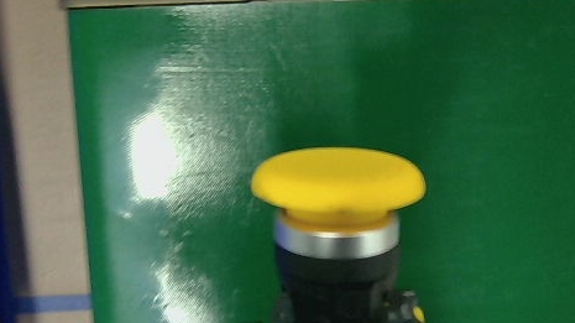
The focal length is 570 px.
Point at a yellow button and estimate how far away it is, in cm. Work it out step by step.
Position in the image: (333, 187)
Endpoints: (251, 187), (424, 187)
Apparent span = 424 - 251 = 173 px
True span ≈ 4.2 cm
Depth = focal length * true span / apparent span = 570 * 4.2 / 173 = 13.8 cm
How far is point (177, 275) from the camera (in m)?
0.260
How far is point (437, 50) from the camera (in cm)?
24.5
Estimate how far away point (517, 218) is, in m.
0.256
